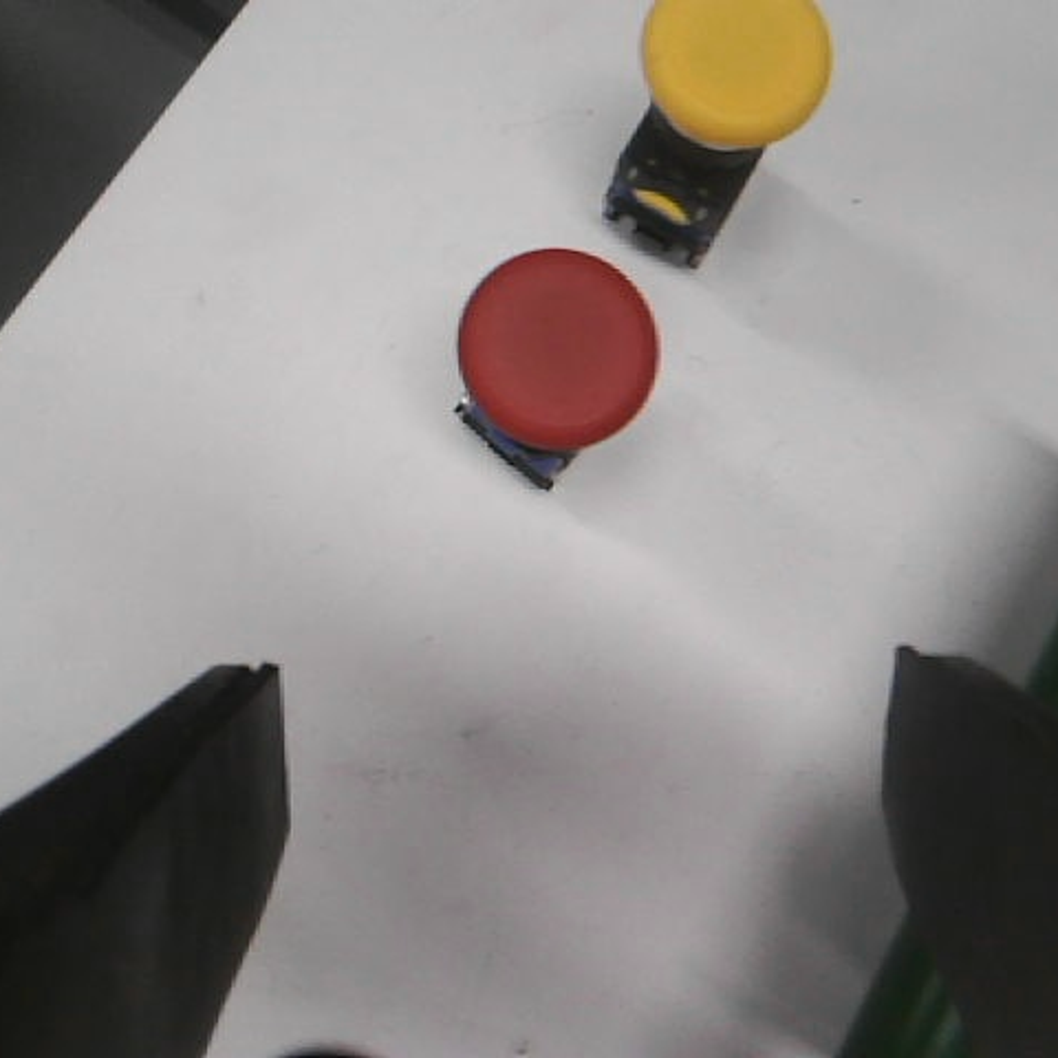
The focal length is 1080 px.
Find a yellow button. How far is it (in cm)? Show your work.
Pixel: (739, 67)
Edges: (646, 73), (829, 73)
Span in pixels = 829 - 646 = 183 px
Physical span ≈ 3.6 cm
Depth = focal length * physical span / span in pixels = 1080 * 3.6 / 183 = 21.2 cm
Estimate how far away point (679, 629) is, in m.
0.273
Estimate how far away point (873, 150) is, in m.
0.297
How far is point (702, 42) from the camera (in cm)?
21.5
